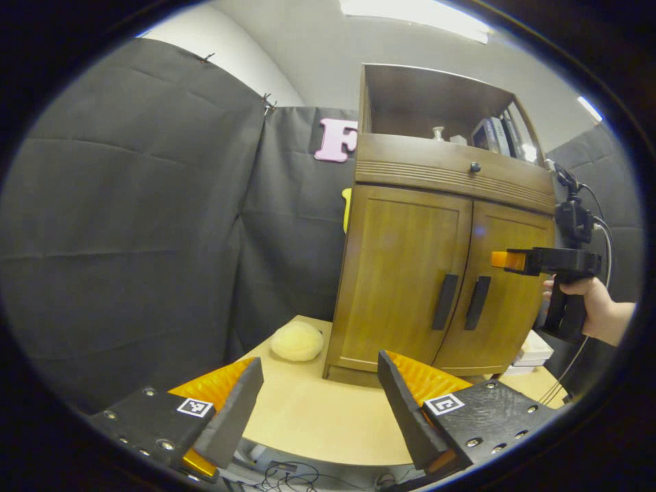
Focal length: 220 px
- What's the depth of the spot at pixel x=159, y=239 in this frame?
(A) 65.5 cm
(B) 26.0 cm
(C) 103.9 cm
(D) 41.3 cm
- A
- What's the depth of the spot at pixel x=442, y=288 in this frame?
(A) 198.0 cm
(B) 46.9 cm
(C) 96.3 cm
- B
- What's the depth of the spot at pixel x=361, y=334 in this frame?
(A) 53.8 cm
(B) 33.3 cm
- A
- What's the depth of the spot at pixel x=226, y=389 in this frame?
(A) 8.8 cm
(B) 15.5 cm
- A
- What's the depth of the spot at pixel x=275, y=142 in this frame?
(A) 206.4 cm
(B) 115.9 cm
- B
- What's the depth of the spot at pixel x=475, y=193 in this frame?
(A) 44.0 cm
(B) 67.1 cm
- A
- What's the distance from my viewpoint to the spot at pixel x=397, y=164?
(A) 26.8 cm
(B) 48.5 cm
- B
